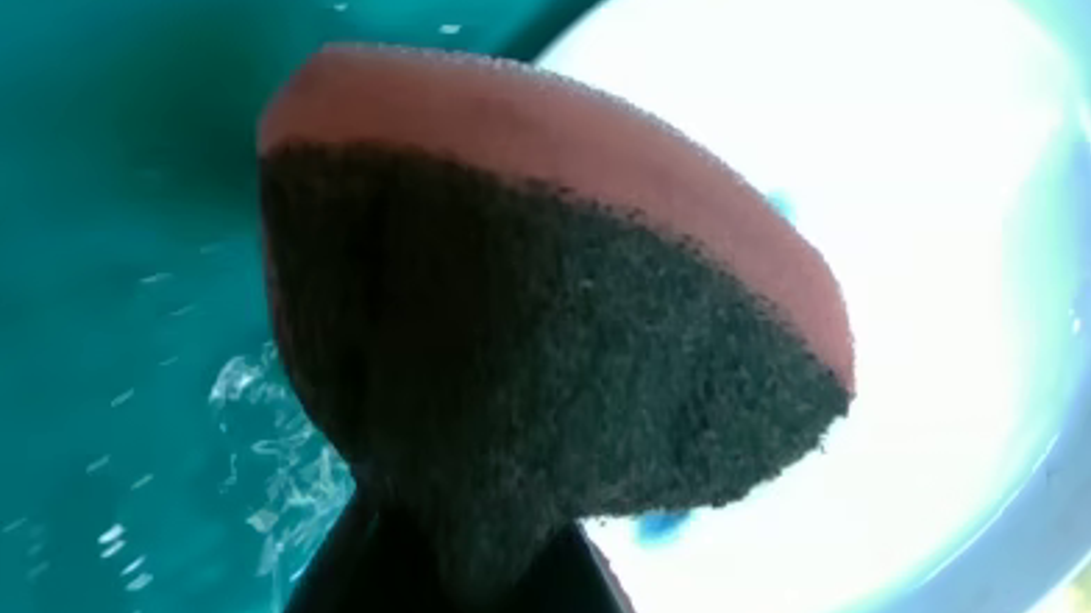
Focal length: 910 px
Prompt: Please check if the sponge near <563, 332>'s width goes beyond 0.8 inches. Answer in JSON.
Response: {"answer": true}

